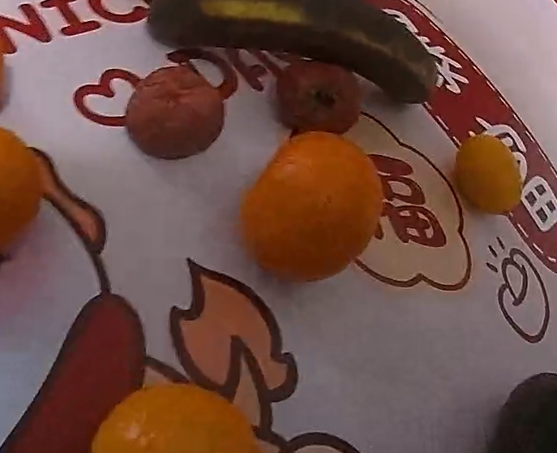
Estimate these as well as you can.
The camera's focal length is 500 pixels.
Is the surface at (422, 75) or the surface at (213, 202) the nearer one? The surface at (213, 202)
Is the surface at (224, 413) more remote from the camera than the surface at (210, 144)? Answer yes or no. No
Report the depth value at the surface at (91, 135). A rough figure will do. 16 cm
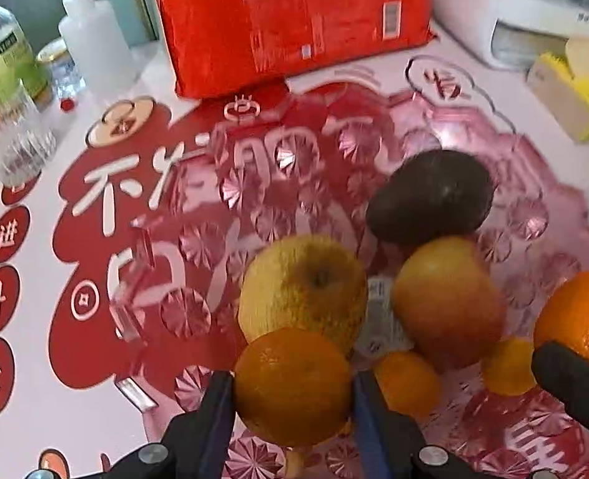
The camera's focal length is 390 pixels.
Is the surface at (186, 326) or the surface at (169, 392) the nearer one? The surface at (169, 392)
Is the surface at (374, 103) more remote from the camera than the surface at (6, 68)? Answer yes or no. No
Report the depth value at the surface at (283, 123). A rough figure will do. 24 cm
